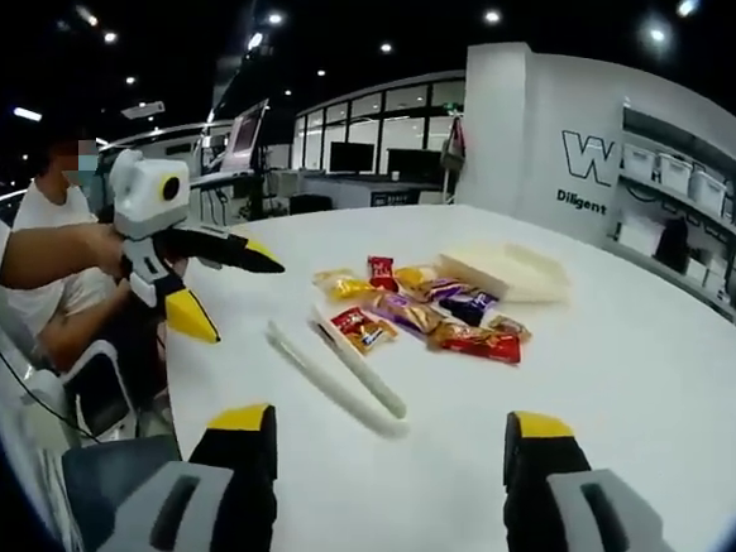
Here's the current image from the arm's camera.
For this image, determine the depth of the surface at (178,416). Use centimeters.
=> Depth: 13.2 centimeters.
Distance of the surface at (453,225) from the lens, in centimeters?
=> Approximately 71.1 centimeters.
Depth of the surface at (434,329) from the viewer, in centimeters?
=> Estimated at 23.5 centimeters.
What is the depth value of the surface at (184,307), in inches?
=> It's about 4.9 inches away.
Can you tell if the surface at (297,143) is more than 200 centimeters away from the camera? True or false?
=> True.
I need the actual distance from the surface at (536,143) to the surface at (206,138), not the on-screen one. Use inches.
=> 218.5 inches or so.
